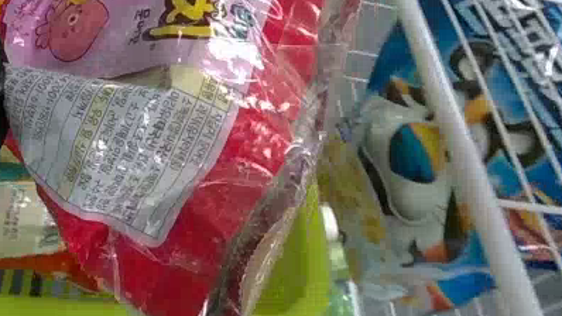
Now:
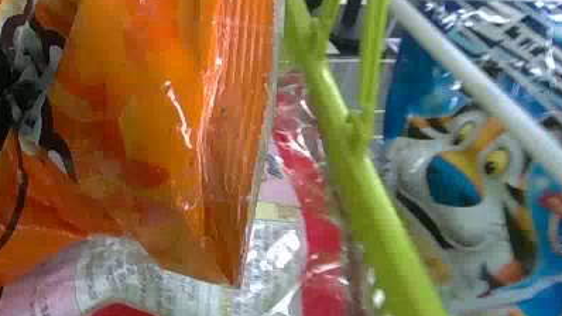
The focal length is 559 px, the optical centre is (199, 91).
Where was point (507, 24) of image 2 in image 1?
[523, 11]
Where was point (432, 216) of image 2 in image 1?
[384, 181]
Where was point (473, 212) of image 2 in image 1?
[422, 189]
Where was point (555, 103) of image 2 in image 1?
[536, 109]
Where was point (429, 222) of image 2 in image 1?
[380, 185]
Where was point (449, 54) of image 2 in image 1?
[423, 48]
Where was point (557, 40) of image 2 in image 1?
out of view
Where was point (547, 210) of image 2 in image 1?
hidden
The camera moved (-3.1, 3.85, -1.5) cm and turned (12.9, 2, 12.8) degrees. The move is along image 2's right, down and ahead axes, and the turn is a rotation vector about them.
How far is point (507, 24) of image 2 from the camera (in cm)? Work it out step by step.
Match in image 1: (523, 11)
Lens distortion: small
With the camera's turn undone = (523, 11) rotated by (-12.9, -2, -12.8) degrees = (480, 72)
Parallax in y = 72 − 24 = 48 px
Pixels from centre = 72 − 91 = -19 px
Depth = (focal length × move down − pixels from centre × move ahead) / parallax = (559 × 3.85 − (-19) × (-1.5)) / 48 = (2152.15 − 28.5) / 48 = 2123.65 / 48 = 44.2 cm
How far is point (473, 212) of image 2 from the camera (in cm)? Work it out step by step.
Match in image 1: (422, 189)
Lens distortion: small
With the camera's turn undone = (422, 189) rotated by (-12.9, -2, -12.8) degrees = (443, 269)
Parallax in y = 269 − 212 = 57 px
Pixels from centre = 269 − 91 = 178 px
Depth = (focal length × move down − pixels from centre × move ahead) / parallax = (559 × 3.85 − 178 × (-1.5)) / 57 = (2152.15 − (-267)) / 57 = 2419.15 / 57 = 42.4 cm
